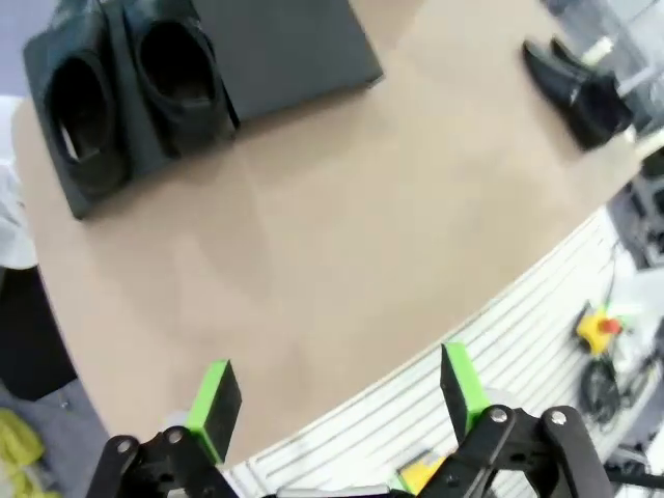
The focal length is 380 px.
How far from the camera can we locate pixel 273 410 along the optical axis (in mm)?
419

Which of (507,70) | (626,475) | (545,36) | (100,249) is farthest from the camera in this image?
(545,36)

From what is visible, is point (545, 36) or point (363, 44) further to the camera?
point (545, 36)

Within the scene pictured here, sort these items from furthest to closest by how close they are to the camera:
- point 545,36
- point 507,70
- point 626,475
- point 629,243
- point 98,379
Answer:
1. point 629,243
2. point 545,36
3. point 507,70
4. point 626,475
5. point 98,379

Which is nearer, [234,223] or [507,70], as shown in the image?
[234,223]

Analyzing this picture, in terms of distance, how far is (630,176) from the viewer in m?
0.694

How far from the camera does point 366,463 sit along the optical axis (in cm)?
56.3

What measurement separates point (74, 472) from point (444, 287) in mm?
1454

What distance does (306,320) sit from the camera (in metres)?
0.450

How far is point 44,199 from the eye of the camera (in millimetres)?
386

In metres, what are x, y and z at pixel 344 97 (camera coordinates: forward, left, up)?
(0.519, -0.012, 0.235)

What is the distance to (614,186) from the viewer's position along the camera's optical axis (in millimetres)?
663

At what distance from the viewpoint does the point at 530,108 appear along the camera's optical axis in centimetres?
62.3

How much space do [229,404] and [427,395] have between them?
0.553 m

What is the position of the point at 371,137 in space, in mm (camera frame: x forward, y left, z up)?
(517, -50, 171)

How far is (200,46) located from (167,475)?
0.354 metres

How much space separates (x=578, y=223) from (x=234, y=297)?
0.607 m

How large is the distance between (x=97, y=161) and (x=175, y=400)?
0.278 metres

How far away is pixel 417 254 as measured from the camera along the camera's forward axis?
503 millimetres

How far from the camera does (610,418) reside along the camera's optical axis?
2.210 feet

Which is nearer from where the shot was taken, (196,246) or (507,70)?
(196,246)

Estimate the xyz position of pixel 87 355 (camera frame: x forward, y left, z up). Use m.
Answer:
(0.372, 0.299, -0.117)

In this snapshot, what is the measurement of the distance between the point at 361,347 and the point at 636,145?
1.288 m
